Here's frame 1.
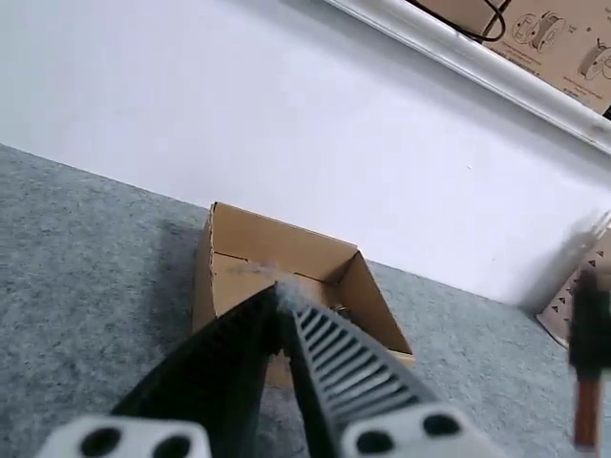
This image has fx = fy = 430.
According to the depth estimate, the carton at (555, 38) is 0.57 meters from the camera.
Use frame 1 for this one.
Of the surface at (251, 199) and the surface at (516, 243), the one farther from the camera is the surface at (516, 243).
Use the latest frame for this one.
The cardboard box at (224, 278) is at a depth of 0.37 meters.
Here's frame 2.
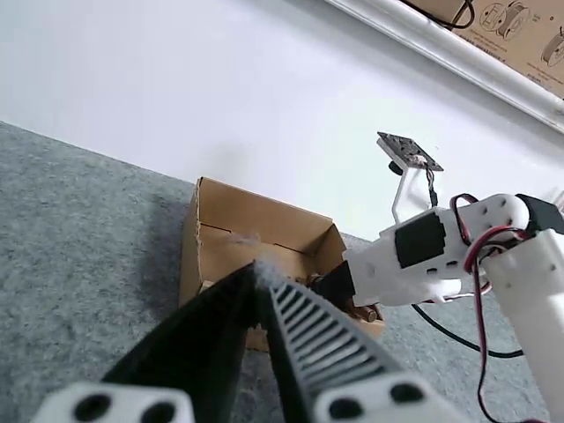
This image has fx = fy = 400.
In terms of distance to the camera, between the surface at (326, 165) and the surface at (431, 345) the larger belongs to the surface at (326, 165).
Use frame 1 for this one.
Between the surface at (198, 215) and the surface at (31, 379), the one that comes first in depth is the surface at (31, 379).
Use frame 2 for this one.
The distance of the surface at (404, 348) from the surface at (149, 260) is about 0.24 meters.
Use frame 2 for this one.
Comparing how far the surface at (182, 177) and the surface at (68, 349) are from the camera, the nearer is the surface at (68, 349).
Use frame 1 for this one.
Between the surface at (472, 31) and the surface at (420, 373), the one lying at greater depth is the surface at (472, 31).
